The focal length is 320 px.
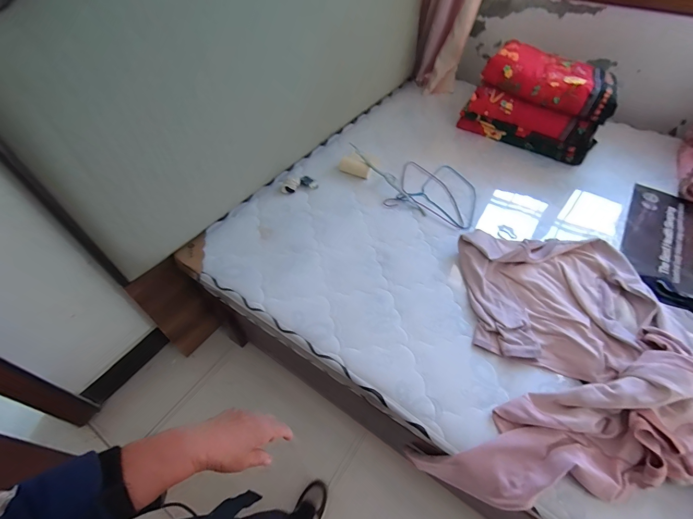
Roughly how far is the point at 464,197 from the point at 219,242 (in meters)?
0.87

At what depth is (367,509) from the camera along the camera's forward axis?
1006mm

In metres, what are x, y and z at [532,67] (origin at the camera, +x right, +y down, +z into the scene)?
(0.717, -0.743, 1.249)

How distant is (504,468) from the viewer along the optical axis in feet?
2.15

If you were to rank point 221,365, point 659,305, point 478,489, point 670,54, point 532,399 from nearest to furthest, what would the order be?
point 478,489
point 532,399
point 659,305
point 221,365
point 670,54

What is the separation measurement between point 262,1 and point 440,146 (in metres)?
0.87

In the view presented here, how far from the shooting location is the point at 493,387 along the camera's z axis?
75.9 centimetres

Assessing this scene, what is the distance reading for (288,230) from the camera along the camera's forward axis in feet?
3.50

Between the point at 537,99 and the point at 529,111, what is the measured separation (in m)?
0.05

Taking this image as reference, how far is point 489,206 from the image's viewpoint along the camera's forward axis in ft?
3.81

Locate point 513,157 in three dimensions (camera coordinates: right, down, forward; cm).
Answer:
(70.5, -43.4, 136.7)

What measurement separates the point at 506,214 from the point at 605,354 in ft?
1.80

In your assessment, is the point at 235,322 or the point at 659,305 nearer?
the point at 659,305

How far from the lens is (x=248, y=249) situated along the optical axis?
1.00 metres

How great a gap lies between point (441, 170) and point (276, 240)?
2.416 ft

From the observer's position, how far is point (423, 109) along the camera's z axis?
162.5 centimetres

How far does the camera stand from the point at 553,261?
940 mm

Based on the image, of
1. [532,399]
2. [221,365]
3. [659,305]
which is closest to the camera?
[532,399]

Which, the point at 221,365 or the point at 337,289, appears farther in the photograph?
the point at 221,365

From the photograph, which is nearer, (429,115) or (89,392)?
(89,392)

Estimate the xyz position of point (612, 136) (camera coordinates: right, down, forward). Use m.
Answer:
(1.179, -0.544, 1.431)

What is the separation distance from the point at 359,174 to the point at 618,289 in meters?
0.87

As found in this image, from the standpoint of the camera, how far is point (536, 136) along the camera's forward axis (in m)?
1.32
